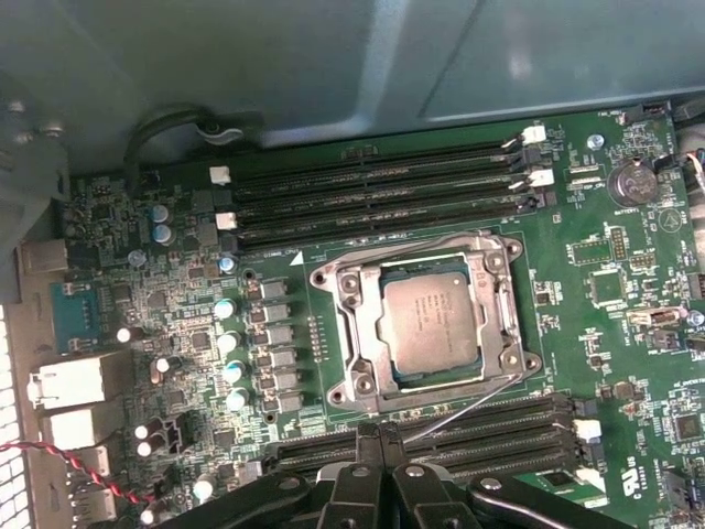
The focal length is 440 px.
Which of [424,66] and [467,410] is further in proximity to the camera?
[467,410]

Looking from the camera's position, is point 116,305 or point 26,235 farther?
point 116,305

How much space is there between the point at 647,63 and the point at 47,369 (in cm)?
26.9

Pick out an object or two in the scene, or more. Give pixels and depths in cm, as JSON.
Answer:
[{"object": "closed cover", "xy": [364, 332], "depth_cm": 19.8}, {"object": "cpu", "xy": [429, 322], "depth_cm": 19.8}, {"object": "lever", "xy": [463, 411], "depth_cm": 20.3}]

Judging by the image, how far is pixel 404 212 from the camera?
207 millimetres

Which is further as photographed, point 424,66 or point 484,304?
point 484,304

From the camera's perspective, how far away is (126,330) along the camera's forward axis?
0.608 feet

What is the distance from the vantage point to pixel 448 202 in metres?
0.21

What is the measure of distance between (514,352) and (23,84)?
21.0cm

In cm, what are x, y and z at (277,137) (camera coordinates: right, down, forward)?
(-3.5, -6.2, 20.3)

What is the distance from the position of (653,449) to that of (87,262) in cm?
27.9

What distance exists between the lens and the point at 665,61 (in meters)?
0.18

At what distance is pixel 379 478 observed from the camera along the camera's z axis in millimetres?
103

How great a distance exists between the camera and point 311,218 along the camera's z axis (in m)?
0.20

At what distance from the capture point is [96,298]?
0.20 m

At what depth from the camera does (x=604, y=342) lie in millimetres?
212

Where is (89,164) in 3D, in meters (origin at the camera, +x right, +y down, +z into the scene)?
(-0.116, -0.046, 0.189)

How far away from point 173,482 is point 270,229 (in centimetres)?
12.1
